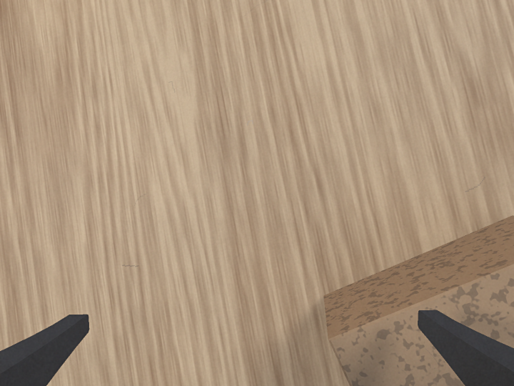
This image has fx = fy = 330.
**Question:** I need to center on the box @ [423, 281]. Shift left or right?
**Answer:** Right

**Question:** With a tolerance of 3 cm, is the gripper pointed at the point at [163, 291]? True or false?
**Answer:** False

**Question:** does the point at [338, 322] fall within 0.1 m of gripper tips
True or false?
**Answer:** True

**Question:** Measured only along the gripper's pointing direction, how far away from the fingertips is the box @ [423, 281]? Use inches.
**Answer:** 1.2 in

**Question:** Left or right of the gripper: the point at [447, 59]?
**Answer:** Right

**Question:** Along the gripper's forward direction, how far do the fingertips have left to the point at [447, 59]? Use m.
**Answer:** 0.088 m

